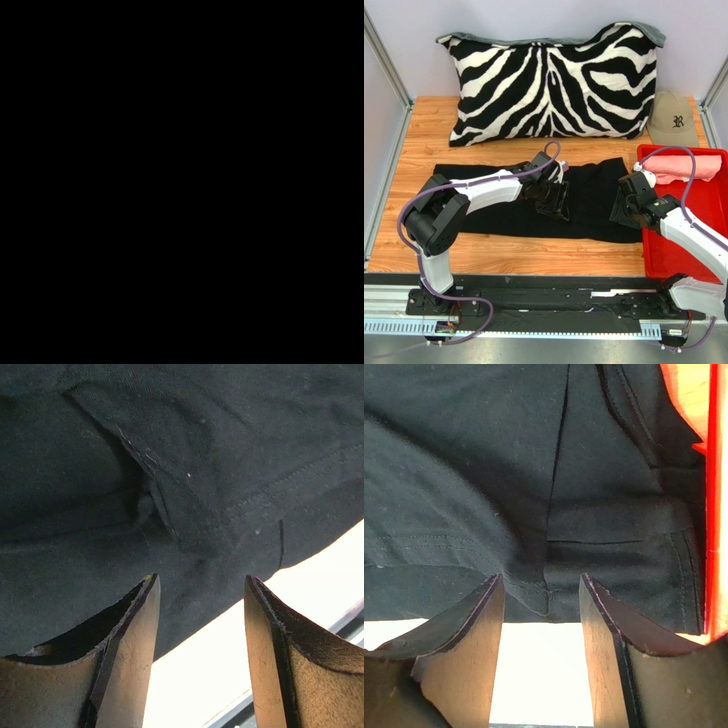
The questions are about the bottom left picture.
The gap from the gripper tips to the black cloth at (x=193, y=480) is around 4 cm.
